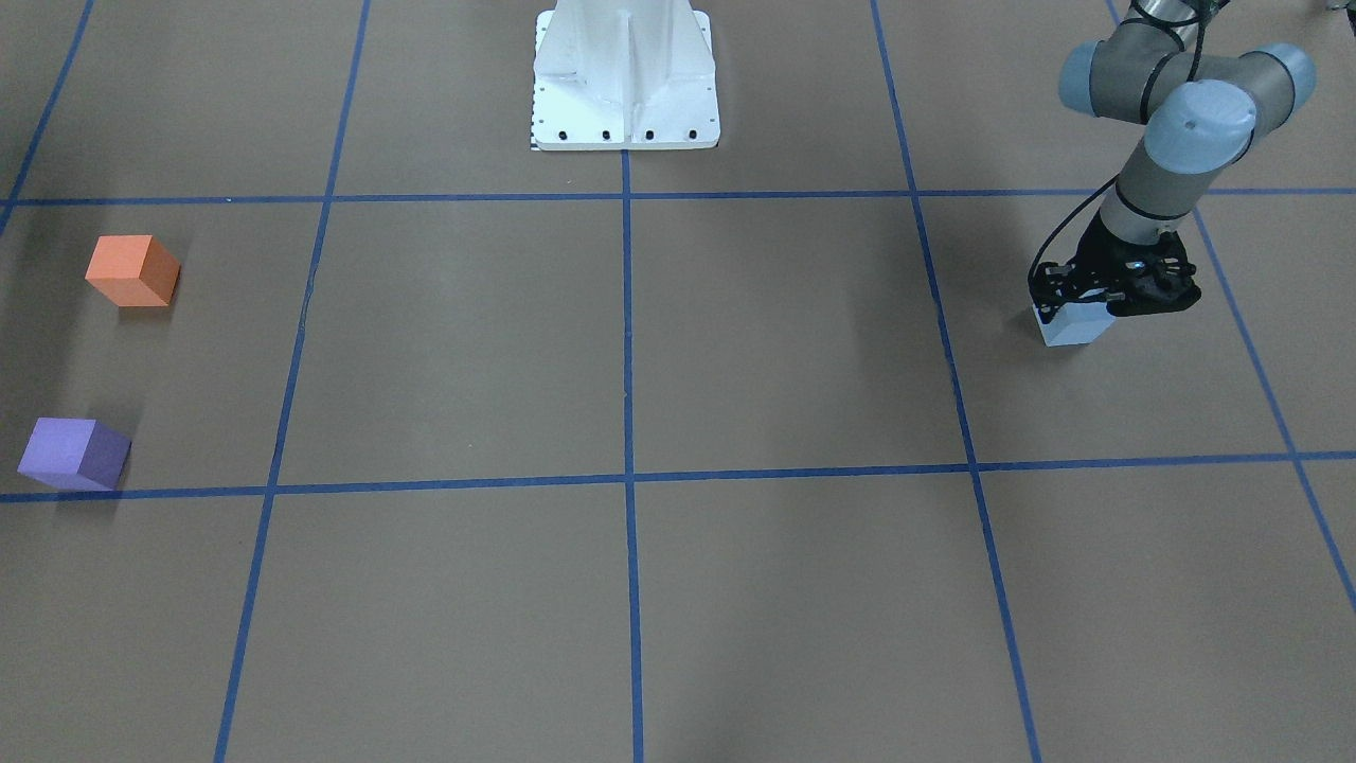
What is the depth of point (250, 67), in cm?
106.4
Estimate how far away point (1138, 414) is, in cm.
90.0
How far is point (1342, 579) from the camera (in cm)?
81.9
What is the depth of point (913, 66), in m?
1.126
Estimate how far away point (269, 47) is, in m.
1.075
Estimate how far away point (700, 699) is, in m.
0.742
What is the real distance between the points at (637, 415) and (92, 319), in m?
0.668
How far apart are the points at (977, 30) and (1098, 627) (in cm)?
91.2
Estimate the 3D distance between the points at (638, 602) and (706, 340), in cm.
32.6
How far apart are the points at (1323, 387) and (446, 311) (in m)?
1.110
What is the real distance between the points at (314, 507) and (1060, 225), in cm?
101.9
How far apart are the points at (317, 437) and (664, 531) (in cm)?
41.4
